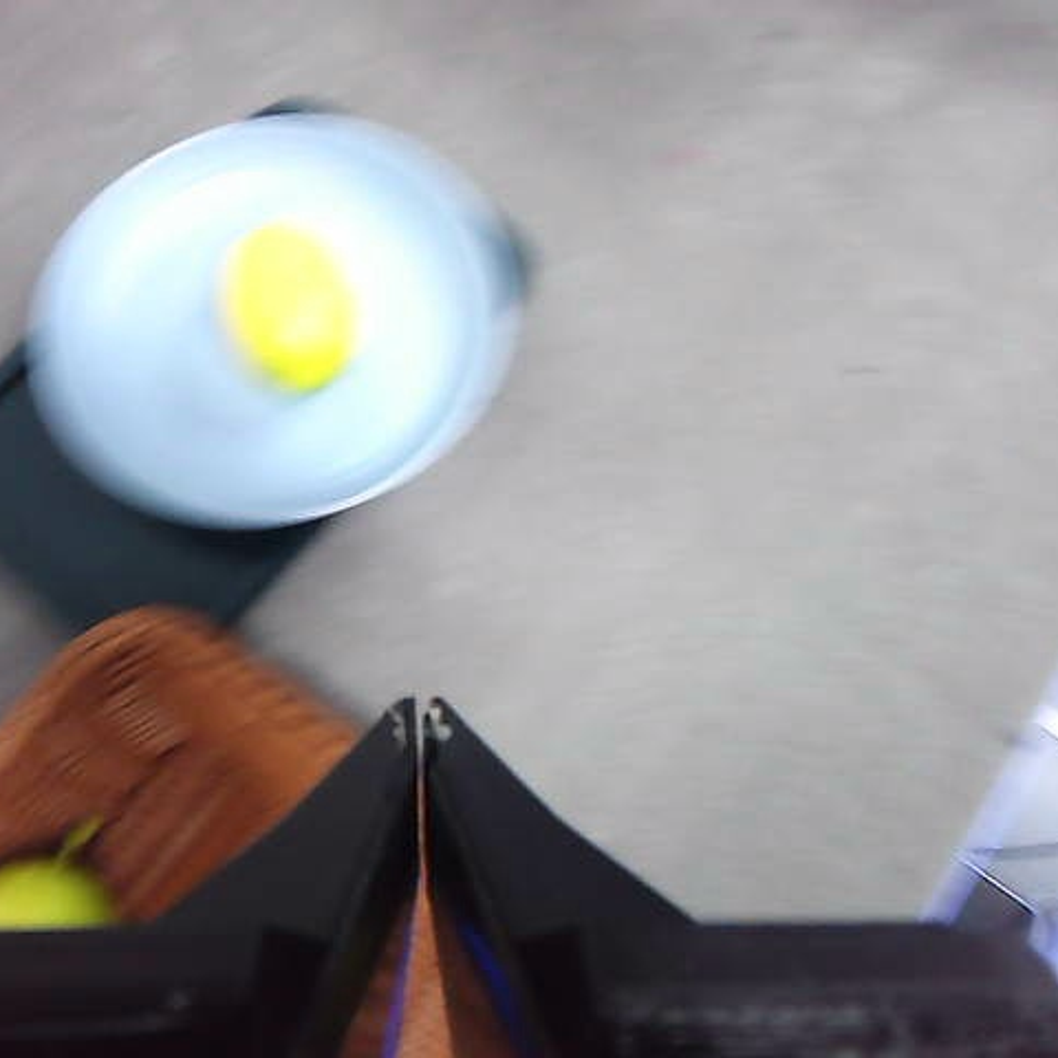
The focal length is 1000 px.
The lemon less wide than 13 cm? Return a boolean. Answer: True
